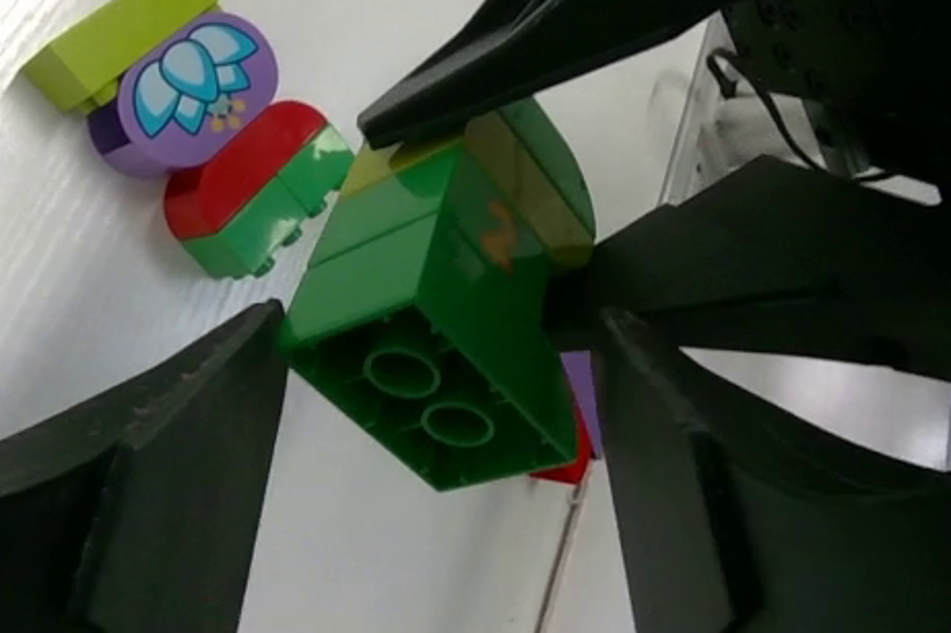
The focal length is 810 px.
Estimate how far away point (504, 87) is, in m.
0.14
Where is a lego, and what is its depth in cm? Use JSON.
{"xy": [77, 71], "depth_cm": 24.4}
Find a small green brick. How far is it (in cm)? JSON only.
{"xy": [242, 250], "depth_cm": 27.6}
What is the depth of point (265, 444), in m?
0.13
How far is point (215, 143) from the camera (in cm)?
27.2
